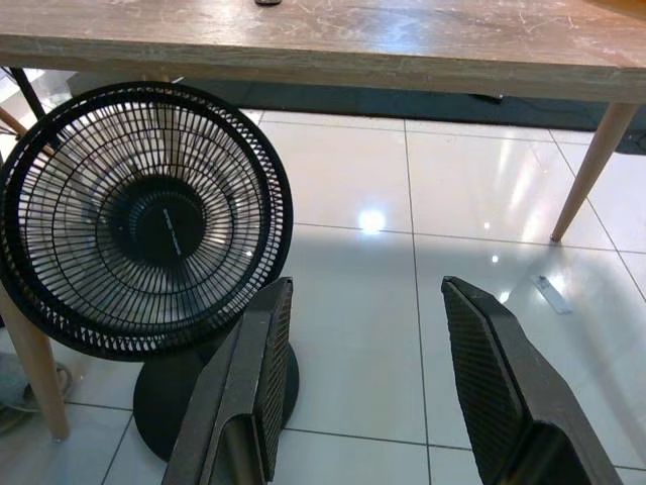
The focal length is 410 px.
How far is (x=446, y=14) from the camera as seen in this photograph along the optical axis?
32.2 centimetres

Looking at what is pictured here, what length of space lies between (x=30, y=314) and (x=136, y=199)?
6.41 inches

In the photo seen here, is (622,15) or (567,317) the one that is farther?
(567,317)

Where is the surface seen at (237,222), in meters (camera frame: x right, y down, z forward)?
(-0.115, -0.023, 0.533)

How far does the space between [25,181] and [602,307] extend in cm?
111.1

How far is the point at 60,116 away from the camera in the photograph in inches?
16.23

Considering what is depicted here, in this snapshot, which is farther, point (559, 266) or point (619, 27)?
point (559, 266)

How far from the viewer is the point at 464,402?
94 millimetres

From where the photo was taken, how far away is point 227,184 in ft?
1.685

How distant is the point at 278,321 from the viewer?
0.291 ft

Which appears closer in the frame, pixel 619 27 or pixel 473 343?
pixel 473 343

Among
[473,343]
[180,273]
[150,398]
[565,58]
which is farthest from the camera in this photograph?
[150,398]

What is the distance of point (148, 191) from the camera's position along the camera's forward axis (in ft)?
1.540

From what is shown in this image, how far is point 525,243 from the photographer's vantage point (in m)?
1.071

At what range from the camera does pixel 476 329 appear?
3.44 inches

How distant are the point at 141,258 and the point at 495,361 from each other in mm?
477

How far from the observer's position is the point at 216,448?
63 millimetres

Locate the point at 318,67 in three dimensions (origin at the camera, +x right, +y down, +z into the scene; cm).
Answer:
(-0.5, -12.3, 28.8)

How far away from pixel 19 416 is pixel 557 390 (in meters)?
0.993

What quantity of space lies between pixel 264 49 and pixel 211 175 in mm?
248

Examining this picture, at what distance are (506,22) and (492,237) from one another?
0.844m

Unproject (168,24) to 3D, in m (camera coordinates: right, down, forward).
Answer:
(-0.116, -0.159, 0.296)

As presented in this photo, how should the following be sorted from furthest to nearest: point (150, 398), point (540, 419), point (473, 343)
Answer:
point (150, 398) → point (473, 343) → point (540, 419)
